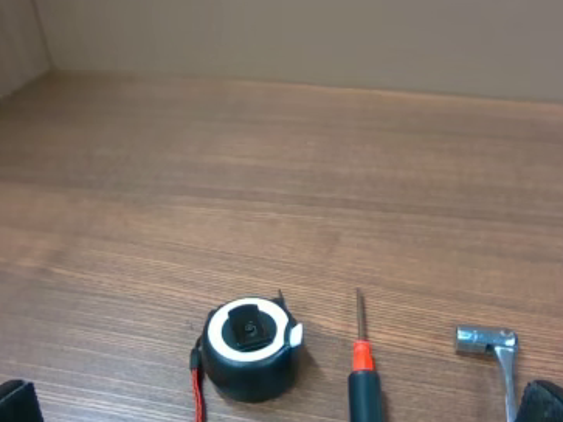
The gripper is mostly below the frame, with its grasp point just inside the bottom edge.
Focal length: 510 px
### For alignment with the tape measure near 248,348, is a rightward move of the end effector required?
nope

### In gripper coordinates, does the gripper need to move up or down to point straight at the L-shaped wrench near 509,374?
down

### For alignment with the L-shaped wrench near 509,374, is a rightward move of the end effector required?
yep

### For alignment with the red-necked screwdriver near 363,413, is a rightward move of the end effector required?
yep

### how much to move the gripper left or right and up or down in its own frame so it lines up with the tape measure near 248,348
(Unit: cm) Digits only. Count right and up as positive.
-1.8, -10.2

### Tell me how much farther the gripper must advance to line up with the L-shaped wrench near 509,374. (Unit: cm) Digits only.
14.3

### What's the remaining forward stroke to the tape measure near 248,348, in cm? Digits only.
13.9

